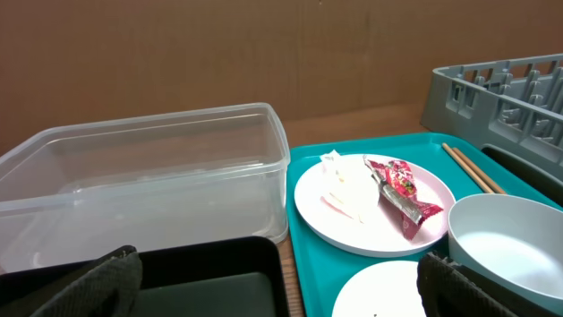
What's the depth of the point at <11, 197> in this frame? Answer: Looks like 31.5 cm.
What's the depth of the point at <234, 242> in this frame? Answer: Looks like 27.3 cm.
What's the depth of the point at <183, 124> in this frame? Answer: Looks like 41.4 cm.
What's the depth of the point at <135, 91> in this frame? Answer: Looks like 54.8 cm.
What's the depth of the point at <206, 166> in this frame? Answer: Looks like 45.4 cm.
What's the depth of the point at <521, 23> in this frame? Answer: Looks like 63.8 cm.
